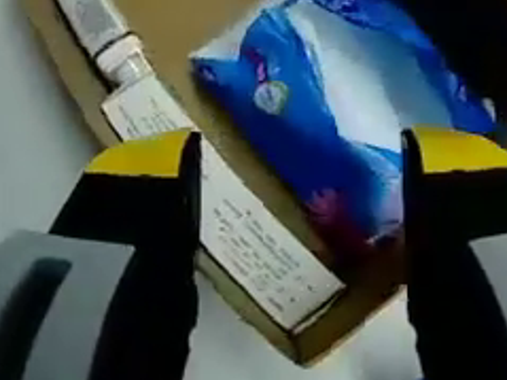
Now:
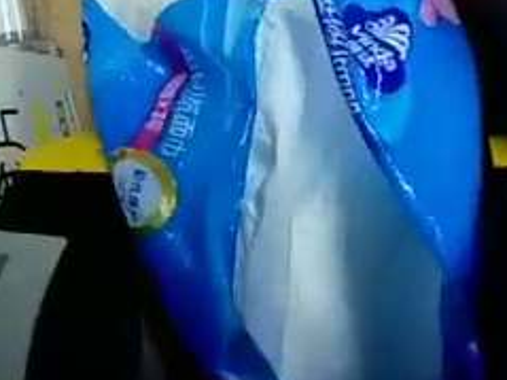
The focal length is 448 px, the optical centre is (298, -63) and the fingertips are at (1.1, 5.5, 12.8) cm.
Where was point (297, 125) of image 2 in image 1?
[322, 44]
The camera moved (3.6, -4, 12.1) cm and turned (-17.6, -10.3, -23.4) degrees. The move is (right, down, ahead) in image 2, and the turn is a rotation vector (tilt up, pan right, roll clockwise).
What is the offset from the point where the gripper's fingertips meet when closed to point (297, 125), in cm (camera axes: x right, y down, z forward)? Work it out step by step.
Same point in image 1: (322, 44)
Lens distortion: noticeable, but triangulation still works here
Without the rotation = (322, 44) rotated by (17.6, 10.3, 23.4) degrees = (384, -74)
Disparity in y = -74 - 125 = -199 px
Pixels from centre = -74 - (-63) = -11 px
Depth = (focal length × move down - pixels from centre × move ahead) / disparity = (448 × (-4) - (-11) × 12.1) / (-199) = (-1792 - (-133.1)) / (-199) = -1658.9 / (-199) = 8.3 cm
Right of the camera ≈ 0.0 cm
Down from the camera ≈ 3.7 cm
Offset = (right, down, depth) - fingertips = (0.0, 3.7, 8.3) - (1.1, 5.5, 12.8) = (-1.1, -1.8, -4.5) cm
Is that point where the fingertips would close? maybe
